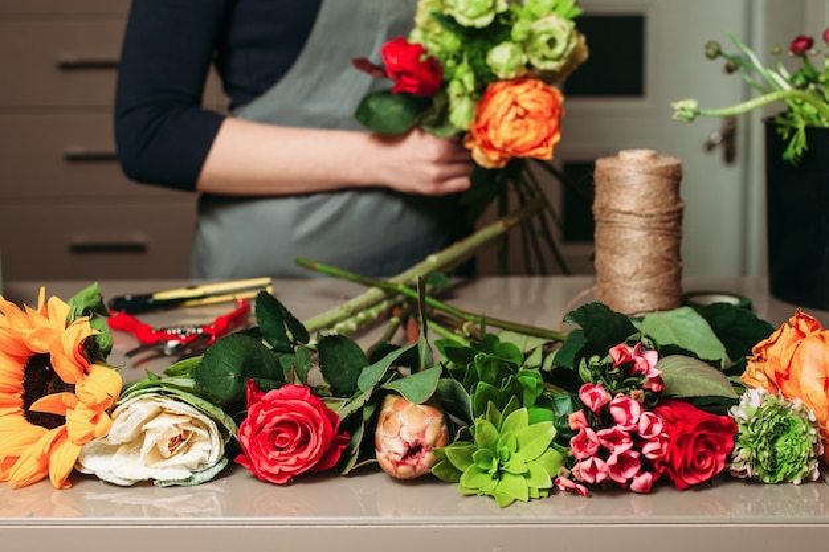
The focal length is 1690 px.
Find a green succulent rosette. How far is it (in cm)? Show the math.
Location: (503, 457)
Edges: (432, 469), (558, 450)
Span in pixels = sqrt((558 - 432)^2 + (469 - 450)^2) = 127 px
Real span ≈ 8.3 cm
Distance = focal length * real span / span in pixels = 1690 * 8.3 / 127 = 110.4 cm
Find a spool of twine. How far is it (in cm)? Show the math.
Location: (638, 232)
Edges: (637, 150), (640, 313)
Span in pixels = sqrt((640 - 637)^2 + (313 - 150)^2) = 163 px
Real span ≈ 13.2 cm
Distance = focal length * real span / span in pixels = 1690 * 13.2 / 163 = 136.9 cm
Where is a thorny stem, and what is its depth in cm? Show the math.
Location: (435, 302)
Edges: (299, 260), (564, 339)
Span in pixels = sqrt((564 - 299)^2 + (339 - 260)^2) = 277 px
Real span ≈ 24.0 cm
Distance = focal length * real span / span in pixels = 1690 * 24.0 / 277 = 146.4 cm
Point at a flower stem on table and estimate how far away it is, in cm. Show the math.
Location: (421, 268)
Edges: (305, 326), (543, 207)
Span in pixels = sqrt((543 - 305)^2 + (326 - 207)^2) = 266 px
Real span ≈ 25.1 cm
Distance = focal length * real span / span in pixels = 1690 * 25.1 / 266 = 159.5 cm
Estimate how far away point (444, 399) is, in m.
1.128
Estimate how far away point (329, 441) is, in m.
1.114
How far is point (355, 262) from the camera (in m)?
1.811
